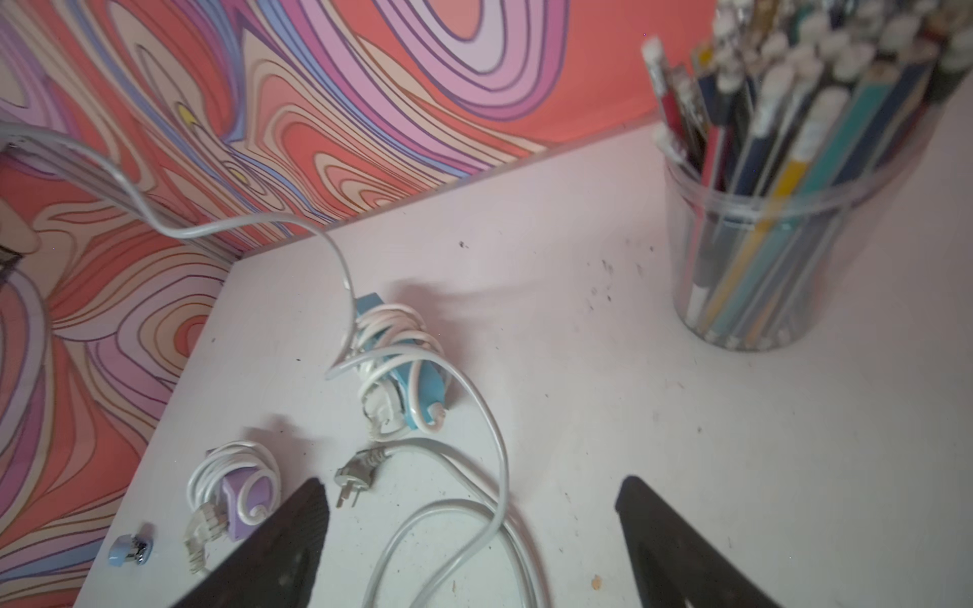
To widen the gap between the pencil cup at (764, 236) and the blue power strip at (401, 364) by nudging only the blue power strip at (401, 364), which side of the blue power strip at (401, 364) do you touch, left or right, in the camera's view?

right

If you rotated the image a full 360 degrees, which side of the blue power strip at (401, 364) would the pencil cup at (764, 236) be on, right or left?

right

